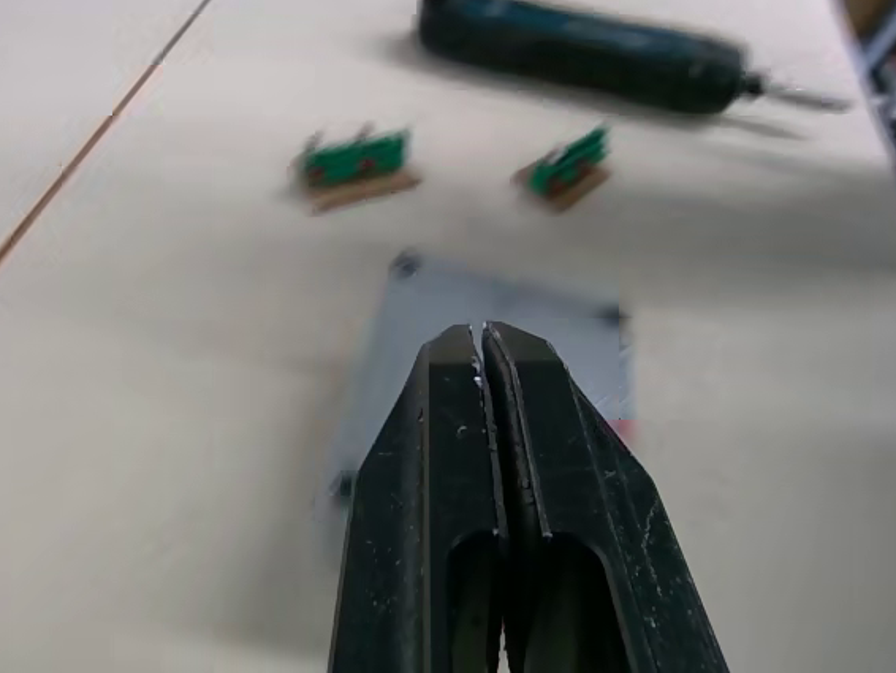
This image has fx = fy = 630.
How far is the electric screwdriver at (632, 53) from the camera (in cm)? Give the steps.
True span ≈ 3.9 cm
Endpoints: (623, 98), (639, 21)
Apparent span = sqrt((639 - 623)^2 + (98 - 21)^2) = 79 px
Distance from the camera = focal length * true span / apparent span = 630 * 3.9 / 79 = 31.1 cm
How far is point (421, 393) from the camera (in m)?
0.072
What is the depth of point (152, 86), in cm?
29.4
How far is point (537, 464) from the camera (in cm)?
6.2
